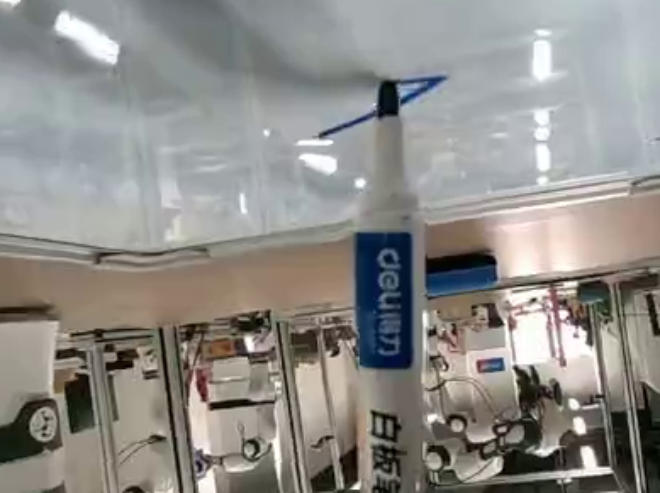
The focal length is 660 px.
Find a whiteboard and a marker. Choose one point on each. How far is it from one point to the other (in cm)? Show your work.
Whiteboard: at (189, 27), depth ≈ 10.7 cm
Marker: at (387, 383), depth ≈ 13.2 cm
Gap across the image ≈ 6.9 cm
Depth gap = 13.2 - 10.7 = 2.5 cm
Straight-line distance = sqrt(gap across the image^2 + depth gap^2) = sqrt(6.9^2 + 2.5^2) = 7.3 cm
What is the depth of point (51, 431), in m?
0.691
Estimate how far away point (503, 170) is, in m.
0.251
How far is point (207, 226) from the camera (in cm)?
28.2
